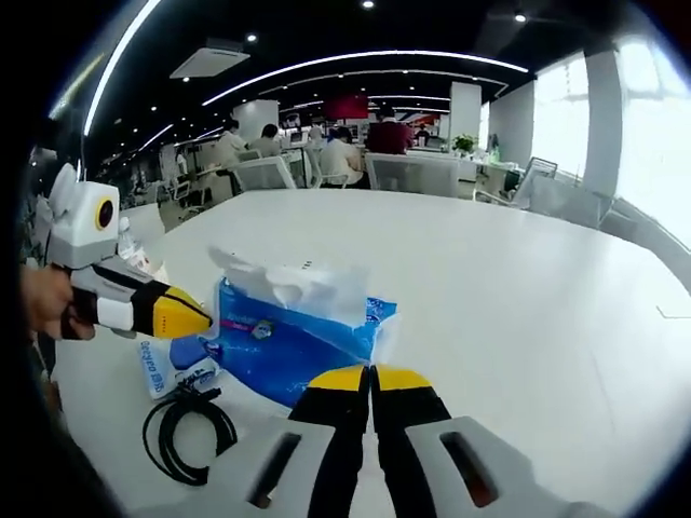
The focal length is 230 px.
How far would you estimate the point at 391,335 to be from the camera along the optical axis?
0.276 metres

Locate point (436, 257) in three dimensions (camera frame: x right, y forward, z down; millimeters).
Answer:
(144, 441, -11)

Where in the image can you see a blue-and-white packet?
(163, 365)

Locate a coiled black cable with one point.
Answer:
(189,433)

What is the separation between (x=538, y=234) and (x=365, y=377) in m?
0.719

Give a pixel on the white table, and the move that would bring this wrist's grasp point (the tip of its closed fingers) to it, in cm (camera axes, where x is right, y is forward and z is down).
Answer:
(519,313), offset (23.2, 16.5, 2.4)

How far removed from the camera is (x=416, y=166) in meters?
0.938

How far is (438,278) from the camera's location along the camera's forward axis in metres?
0.378

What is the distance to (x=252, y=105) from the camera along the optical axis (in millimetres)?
3860

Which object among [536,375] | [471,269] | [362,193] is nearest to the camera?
[536,375]

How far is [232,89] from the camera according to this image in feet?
10.647

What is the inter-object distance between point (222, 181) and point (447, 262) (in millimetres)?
3969

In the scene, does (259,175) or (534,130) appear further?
(534,130)

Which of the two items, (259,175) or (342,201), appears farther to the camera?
(259,175)

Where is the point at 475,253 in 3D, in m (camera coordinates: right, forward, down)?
(0.240, 0.455, -0.021)

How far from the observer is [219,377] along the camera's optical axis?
0.206 metres

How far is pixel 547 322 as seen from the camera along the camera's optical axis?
268mm

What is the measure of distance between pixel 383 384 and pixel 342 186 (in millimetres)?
2402

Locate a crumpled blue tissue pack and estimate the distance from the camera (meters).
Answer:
[289,343], 0.142 meters

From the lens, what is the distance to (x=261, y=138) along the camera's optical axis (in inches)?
97.86

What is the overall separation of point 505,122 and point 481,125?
849mm
